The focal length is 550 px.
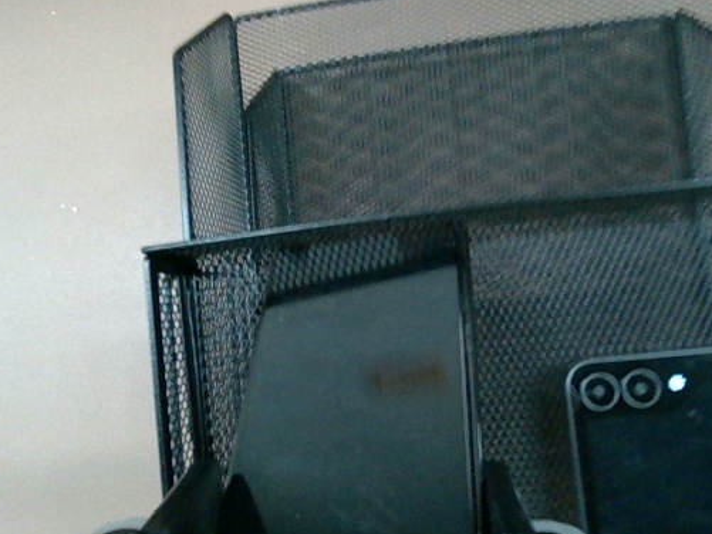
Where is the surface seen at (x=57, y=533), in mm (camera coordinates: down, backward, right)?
(174, -362, -194)

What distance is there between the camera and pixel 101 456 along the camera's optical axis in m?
0.36

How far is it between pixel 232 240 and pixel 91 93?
264 millimetres

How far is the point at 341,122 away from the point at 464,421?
246 millimetres

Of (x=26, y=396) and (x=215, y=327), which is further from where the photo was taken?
(x=26, y=396)

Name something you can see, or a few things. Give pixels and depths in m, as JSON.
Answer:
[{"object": "small squarish black phone", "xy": [692, 475], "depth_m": 0.167}, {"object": "long slim black slab", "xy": [360, 426], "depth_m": 0.149}]

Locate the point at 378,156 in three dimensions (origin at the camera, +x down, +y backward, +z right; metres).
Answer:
(-0.068, -0.343, 0.015)

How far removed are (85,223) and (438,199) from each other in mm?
236

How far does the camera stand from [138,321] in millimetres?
366

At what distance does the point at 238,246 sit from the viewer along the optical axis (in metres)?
0.20

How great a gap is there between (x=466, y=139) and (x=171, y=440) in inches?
9.25

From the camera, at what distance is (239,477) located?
0.15 meters

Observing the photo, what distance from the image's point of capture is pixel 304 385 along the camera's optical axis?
16.1 centimetres

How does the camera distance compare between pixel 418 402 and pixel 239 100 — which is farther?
pixel 239 100

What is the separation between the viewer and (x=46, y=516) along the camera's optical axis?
36.5 centimetres

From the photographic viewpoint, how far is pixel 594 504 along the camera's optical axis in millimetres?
173

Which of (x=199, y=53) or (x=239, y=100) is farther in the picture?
(x=239, y=100)

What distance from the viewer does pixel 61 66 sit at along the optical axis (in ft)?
1.30
